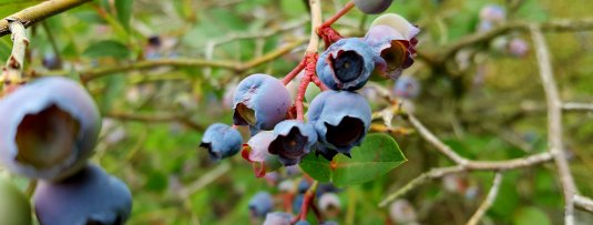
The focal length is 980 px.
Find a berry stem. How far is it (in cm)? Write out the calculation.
Location: (305, 82)
Edge pixels: (297, 119), (313, 52)
Size in pixels = sqrt((313 - 297)^2 + (119 - 52)^2) = 69 px
True size ≈ 1.5 cm
Depth = focal length * true size / size in pixels = 980 * 1.5 / 69 = 21.3 cm
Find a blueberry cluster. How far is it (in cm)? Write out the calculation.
Location: (325, 110)
Edge pixels: (214, 159), (418, 30)
Size in pixels = sqrt((418 - 214)^2 + (159 - 30)^2) = 241 px
True size ≈ 5.2 cm
Depth = focal length * true size / size in pixels = 980 * 5.2 / 241 = 21.1 cm
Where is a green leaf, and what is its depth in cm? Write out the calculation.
Location: (358, 164)
Edge pixels: (307, 173), (400, 152)
Size in pixels = sqrt((400 - 307)^2 + (173 - 152)^2) = 95 px
True size ≈ 2.4 cm
Depth = focal length * true size / size in pixels = 980 * 2.4 / 95 = 24.8 cm
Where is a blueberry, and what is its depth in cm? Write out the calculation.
Location: (340, 119)
Edge pixels: (319, 94), (359, 144)
Size in pixels = sqrt((359 - 319)^2 + (144 - 94)^2) = 64 px
True size ≈ 1.4 cm
Depth = focal length * true size / size in pixels = 980 * 1.4 / 64 = 21.4 cm
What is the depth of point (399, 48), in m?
0.221
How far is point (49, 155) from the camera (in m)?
0.189
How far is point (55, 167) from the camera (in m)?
0.189
